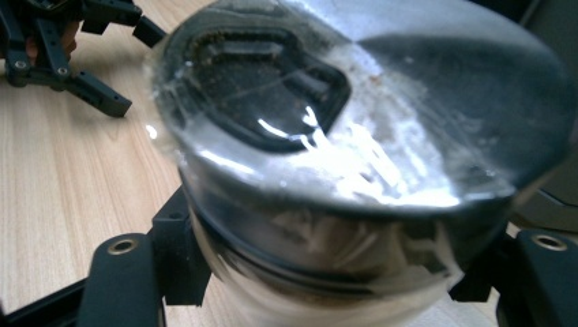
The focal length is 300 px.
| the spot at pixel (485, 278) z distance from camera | 7 centimeters |
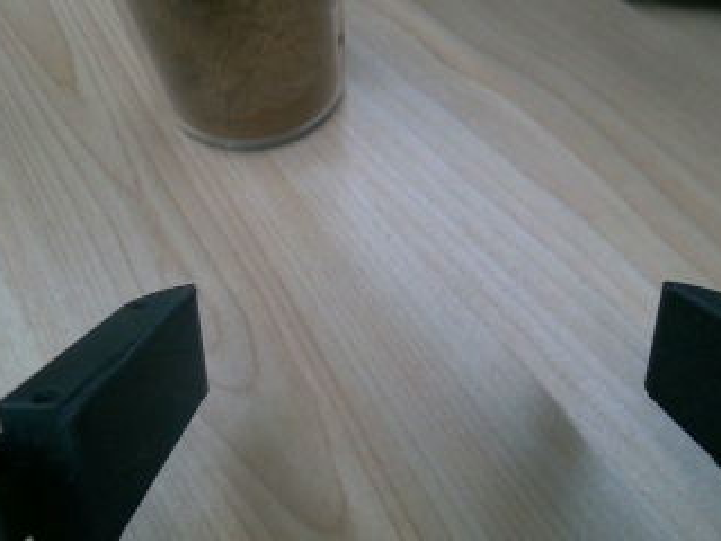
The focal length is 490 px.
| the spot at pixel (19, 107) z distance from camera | 14 centimeters |
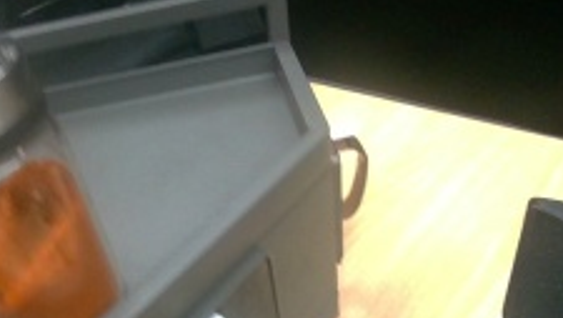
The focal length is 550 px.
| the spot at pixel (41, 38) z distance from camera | 33 centimeters |
